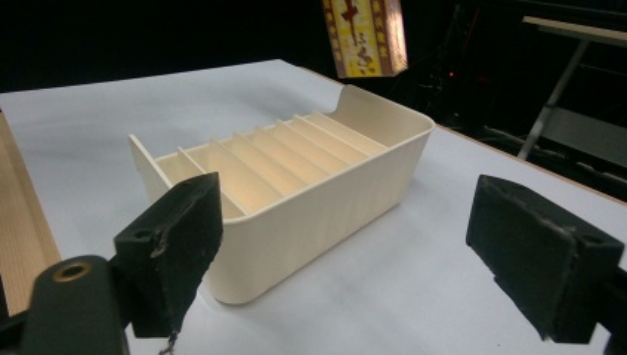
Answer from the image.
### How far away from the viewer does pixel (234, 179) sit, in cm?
~29.6 cm.

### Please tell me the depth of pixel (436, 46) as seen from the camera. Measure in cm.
~180.2 cm.

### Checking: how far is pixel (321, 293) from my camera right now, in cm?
~24.1 cm.

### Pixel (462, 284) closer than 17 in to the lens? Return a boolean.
True

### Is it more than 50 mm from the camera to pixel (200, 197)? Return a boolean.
True

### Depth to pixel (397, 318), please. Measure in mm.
~230 mm.

